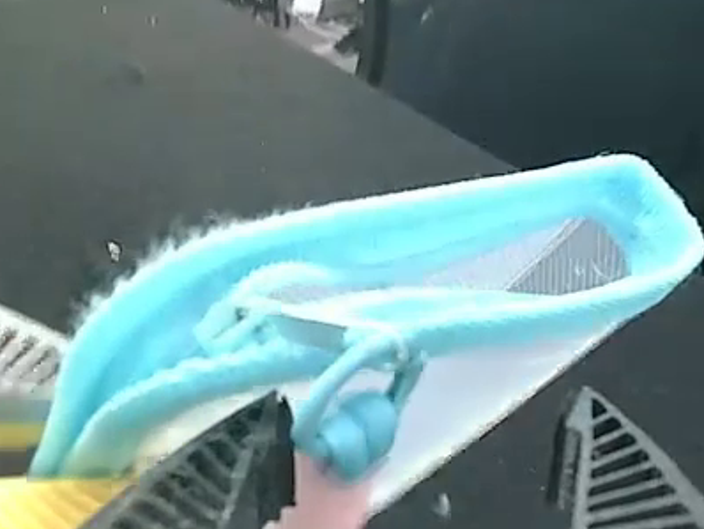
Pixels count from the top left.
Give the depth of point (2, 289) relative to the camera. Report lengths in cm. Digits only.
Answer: 38.6
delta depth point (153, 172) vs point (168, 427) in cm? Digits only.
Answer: 31.5
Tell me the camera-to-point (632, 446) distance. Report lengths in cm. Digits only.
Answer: 11.3
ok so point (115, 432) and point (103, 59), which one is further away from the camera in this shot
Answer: point (103, 59)
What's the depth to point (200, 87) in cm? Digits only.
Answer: 54.1
